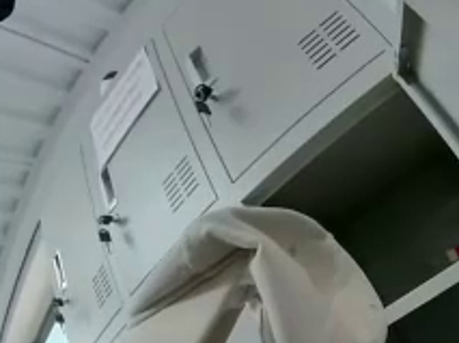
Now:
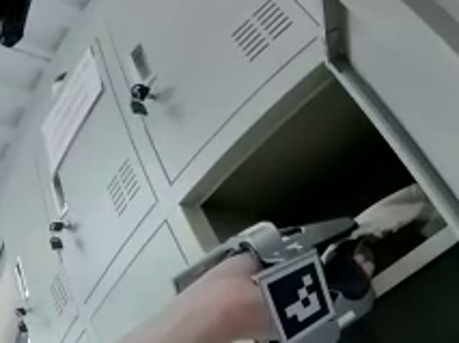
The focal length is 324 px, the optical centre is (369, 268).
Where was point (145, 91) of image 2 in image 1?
[208, 92]
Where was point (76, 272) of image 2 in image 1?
[123, 266]
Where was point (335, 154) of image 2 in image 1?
[391, 163]
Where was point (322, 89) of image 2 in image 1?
[387, 100]
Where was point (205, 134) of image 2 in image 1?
[270, 136]
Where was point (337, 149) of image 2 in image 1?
[394, 159]
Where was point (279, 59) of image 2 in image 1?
[346, 69]
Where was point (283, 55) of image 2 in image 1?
[351, 65]
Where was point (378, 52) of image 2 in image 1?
[450, 68]
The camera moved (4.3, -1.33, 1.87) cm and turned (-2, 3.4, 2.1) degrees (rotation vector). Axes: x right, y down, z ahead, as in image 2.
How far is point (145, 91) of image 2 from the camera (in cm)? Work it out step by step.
Match in image 1: (208, 92)
Lens distortion: too large to triangulate
Depth ≈ 35.5 cm
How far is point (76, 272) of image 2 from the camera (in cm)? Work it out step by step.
Match in image 1: (123, 266)
Lens distortion: too large to triangulate
Depth ≈ 44.7 cm
